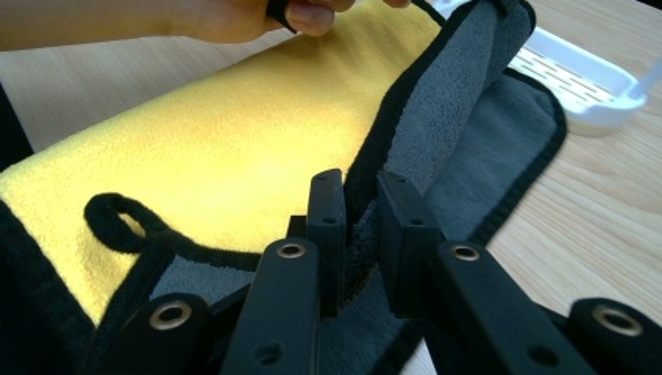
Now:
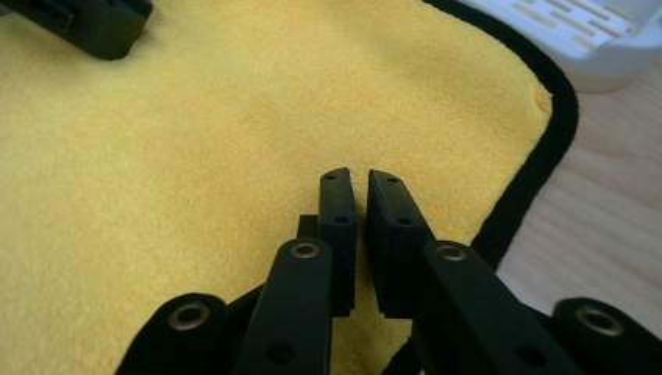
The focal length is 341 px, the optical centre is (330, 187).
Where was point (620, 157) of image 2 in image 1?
[608, 174]
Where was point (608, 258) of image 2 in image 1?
[600, 229]
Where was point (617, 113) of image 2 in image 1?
[605, 149]
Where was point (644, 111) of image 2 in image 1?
[623, 150]
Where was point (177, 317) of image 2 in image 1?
on the gripper
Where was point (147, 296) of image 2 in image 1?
hidden
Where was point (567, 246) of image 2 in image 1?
[574, 219]
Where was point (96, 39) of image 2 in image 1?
moved
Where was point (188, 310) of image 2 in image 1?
on the gripper
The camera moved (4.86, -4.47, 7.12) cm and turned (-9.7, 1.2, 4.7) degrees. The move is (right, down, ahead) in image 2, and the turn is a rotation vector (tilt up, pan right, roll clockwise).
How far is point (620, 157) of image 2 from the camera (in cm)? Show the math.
Match in image 1: (608, 174)
Lens distortion: small
Corrected for the turn = (608, 174) rotated by (9.7, -1.2, -4.7) degrees = (599, 93)
Shift in y = 93 − 157 = -64 px
Pixels from centre = 93 − 187 = -94 px
Depth = (focal length × move down − pixels from centre × move ahead) ÷ shift = (341 × (-4.47) − (-94) × 7.12) ÷ (-64) = (-1524.27 − (-669.28)) ÷ (-64) = -854.99 ÷ (-64) = 13.4 cm
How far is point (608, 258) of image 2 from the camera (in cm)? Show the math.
Match in image 1: (600, 229)
Lens distortion: small
Corrected for the turn = (600, 229) rotated by (9.7, -1.2, -4.7) degrees = (588, 149)
Shift in y = 149 − 258 = -109 px
Pixels from centre = 149 − 187 = -38 px
Depth = (focal length × move down − pixels from centre × move ahead) ÷ shift = (341 × (-4.47) − (-38) × 7.12) ÷ (-109) = (-1524.27 − (-270.56)) ÷ (-109) = -1253.71 ÷ (-109) = 11.5 cm
